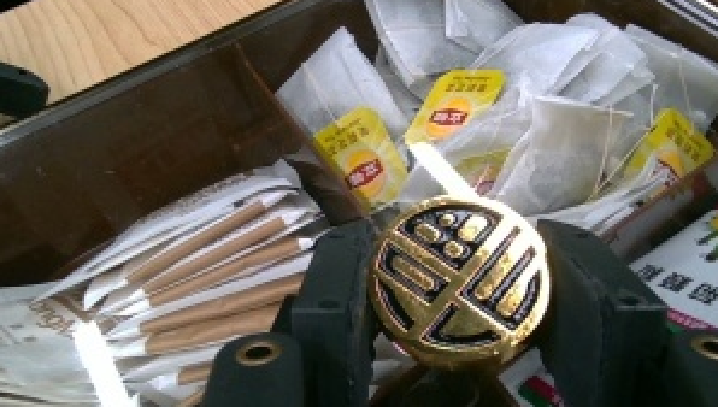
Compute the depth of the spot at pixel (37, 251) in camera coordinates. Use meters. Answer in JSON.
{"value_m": 0.190}

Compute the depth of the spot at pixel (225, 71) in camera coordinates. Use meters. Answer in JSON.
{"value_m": 0.184}

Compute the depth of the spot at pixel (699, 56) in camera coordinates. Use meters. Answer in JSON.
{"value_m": 0.158}

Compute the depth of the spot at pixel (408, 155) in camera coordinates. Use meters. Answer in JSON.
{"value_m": 0.171}

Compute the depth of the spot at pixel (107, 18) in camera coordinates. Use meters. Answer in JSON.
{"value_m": 0.307}

